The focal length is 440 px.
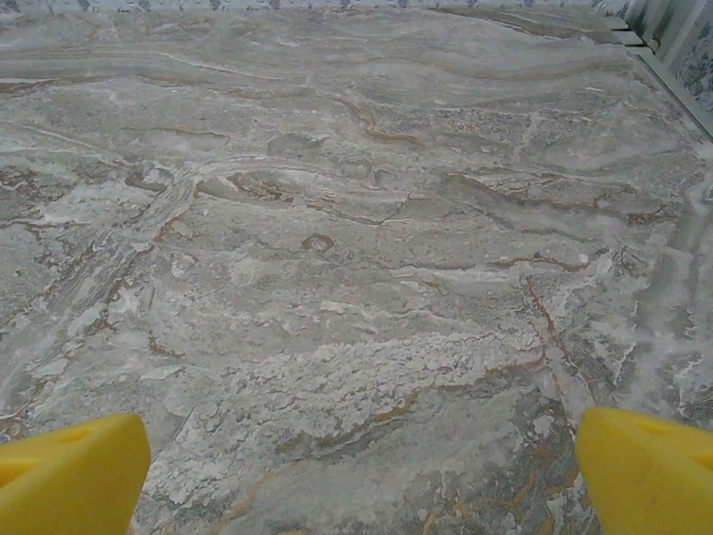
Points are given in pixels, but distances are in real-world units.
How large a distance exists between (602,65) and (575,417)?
0.274 metres

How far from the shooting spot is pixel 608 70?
12.16 inches

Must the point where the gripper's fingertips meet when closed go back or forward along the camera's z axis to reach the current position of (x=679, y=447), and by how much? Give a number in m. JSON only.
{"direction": "back", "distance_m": 0.022}

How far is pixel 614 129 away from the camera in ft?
0.870

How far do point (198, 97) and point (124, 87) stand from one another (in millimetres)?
55

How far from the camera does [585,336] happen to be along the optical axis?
177 millimetres

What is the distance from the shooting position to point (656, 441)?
0.240 feet

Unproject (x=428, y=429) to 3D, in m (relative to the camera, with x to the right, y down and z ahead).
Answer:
(0.025, 0.057, 0.154)

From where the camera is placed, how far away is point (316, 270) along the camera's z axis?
0.647 ft

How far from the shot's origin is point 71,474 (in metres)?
0.071

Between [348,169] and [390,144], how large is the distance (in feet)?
0.110

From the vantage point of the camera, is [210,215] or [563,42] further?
[563,42]

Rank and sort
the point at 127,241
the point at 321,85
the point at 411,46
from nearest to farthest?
the point at 127,241 < the point at 321,85 < the point at 411,46

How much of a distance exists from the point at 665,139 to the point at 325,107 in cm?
20.8

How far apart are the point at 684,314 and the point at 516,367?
8.1 centimetres

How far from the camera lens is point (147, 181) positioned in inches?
9.19

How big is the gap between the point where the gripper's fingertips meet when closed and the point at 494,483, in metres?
0.076

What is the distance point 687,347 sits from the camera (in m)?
0.174

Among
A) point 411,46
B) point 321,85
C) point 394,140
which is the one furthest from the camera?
point 411,46

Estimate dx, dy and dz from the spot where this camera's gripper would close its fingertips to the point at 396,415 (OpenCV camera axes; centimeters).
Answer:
(1.3, 1.8, 6.4)

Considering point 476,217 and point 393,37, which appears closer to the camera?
point 476,217

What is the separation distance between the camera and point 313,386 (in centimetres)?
16.4

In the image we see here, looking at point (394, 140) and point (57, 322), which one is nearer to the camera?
point (57, 322)

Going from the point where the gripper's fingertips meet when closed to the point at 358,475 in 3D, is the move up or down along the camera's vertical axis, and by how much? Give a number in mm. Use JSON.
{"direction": "down", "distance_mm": 34}

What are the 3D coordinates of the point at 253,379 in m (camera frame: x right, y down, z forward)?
(-0.040, 0.042, 0.165)

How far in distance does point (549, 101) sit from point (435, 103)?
76mm

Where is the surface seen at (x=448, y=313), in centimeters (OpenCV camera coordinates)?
(3.8, 1.9, 18.3)
